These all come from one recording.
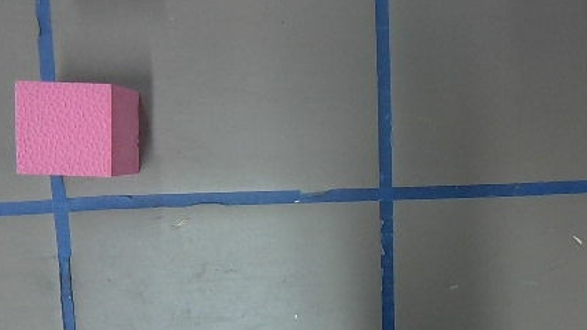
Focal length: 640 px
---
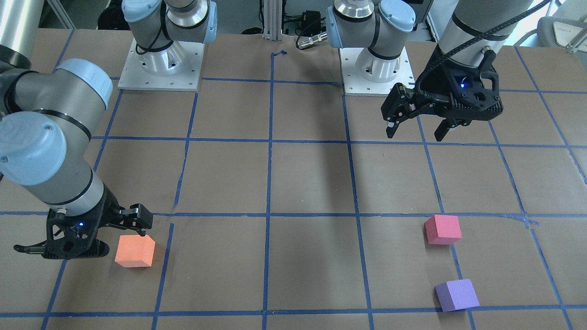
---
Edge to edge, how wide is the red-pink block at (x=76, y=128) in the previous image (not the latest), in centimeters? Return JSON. {"estimate_cm": 7.8}
